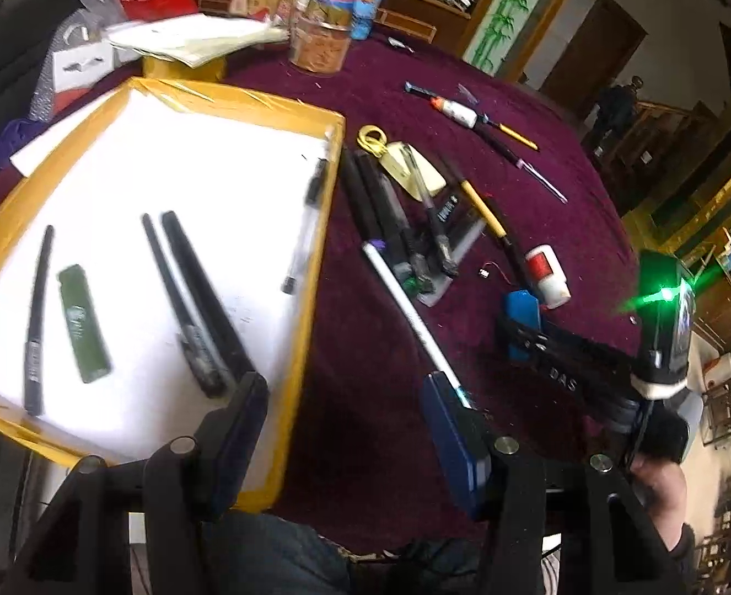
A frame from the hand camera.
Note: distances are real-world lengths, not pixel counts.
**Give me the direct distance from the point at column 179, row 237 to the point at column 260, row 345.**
8.9 cm

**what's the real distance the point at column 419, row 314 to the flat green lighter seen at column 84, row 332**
22.7 cm

